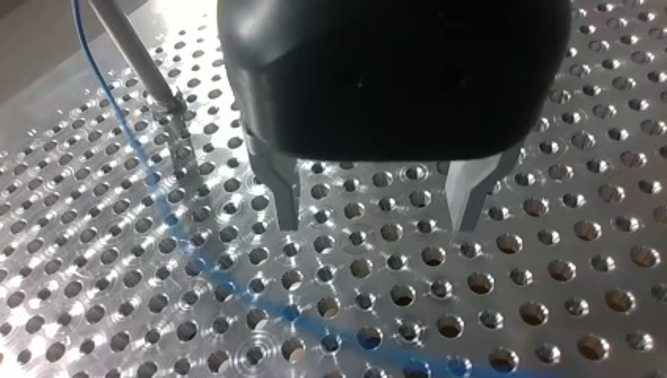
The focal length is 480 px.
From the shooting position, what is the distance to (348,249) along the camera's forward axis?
0.637 ft

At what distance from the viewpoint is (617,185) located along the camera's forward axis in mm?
186

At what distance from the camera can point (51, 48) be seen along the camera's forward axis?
1.126ft

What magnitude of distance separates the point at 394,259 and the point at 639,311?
3.30 inches

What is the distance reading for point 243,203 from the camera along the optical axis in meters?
0.220

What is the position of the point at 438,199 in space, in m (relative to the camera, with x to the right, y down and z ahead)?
(0.041, -0.002, 0.199)

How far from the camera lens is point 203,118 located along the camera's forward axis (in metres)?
0.262

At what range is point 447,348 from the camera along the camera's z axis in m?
0.163

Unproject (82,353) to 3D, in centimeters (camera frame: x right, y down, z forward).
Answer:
(-10.2, 6.0, 19.2)

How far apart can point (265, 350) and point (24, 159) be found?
197mm

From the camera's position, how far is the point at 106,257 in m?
0.220

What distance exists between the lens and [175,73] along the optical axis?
11.58 inches

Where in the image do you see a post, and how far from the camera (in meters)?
(132, 54), 0.242 meters

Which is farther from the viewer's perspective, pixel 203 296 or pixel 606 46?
pixel 606 46

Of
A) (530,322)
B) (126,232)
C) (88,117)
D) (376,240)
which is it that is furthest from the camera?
(88,117)

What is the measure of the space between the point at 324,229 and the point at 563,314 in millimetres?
95

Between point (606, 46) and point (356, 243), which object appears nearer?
point (356, 243)

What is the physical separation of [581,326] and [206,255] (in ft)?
0.480
